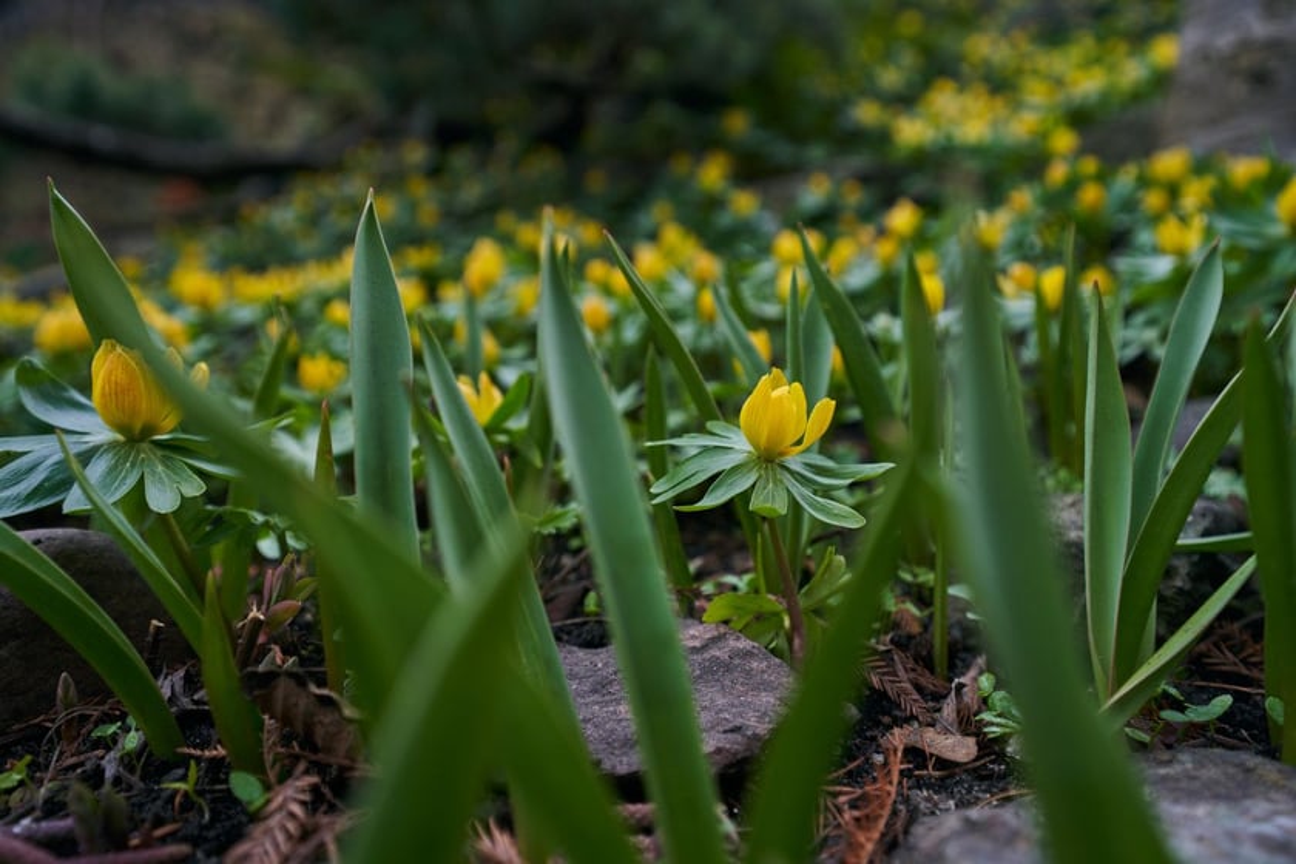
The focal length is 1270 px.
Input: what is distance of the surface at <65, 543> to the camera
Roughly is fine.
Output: 16 inches
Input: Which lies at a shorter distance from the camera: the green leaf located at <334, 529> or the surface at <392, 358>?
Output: the green leaf located at <334, 529>
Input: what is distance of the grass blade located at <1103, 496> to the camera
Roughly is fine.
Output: 15 inches
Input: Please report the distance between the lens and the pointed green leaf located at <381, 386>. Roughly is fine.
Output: 14 inches
